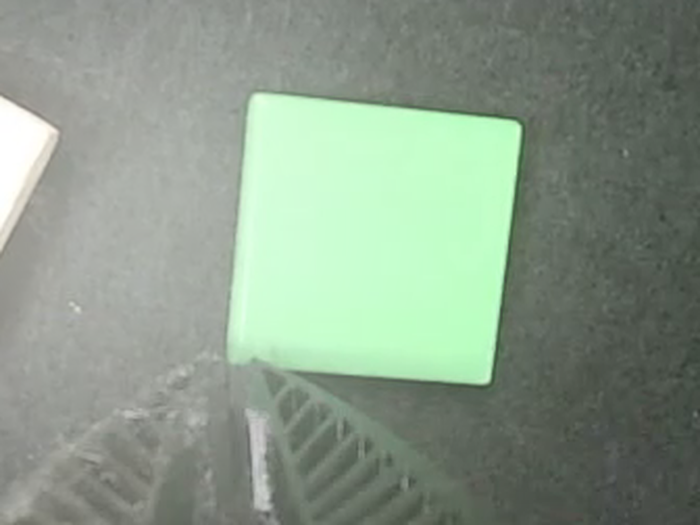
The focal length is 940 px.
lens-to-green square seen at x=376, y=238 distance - 13 cm
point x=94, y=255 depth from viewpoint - 13 cm
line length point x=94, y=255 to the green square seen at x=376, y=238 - 4 cm
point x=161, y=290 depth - 13 cm
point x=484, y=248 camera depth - 13 cm
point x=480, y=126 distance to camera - 13 cm
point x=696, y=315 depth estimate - 14 cm
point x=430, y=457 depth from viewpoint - 14 cm
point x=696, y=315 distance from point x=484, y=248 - 4 cm
